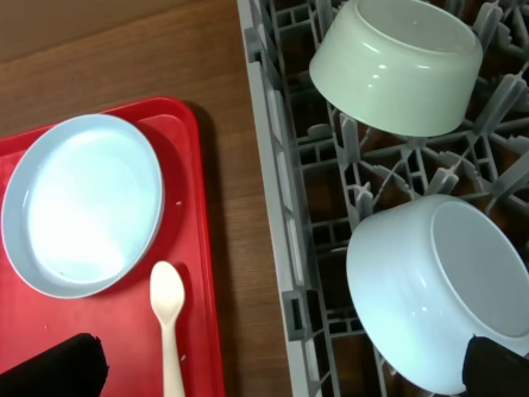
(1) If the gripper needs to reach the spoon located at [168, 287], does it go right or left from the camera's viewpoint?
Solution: Left.
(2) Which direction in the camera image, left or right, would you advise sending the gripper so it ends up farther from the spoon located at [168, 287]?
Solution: Right.
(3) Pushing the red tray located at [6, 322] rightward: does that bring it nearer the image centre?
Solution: Yes.
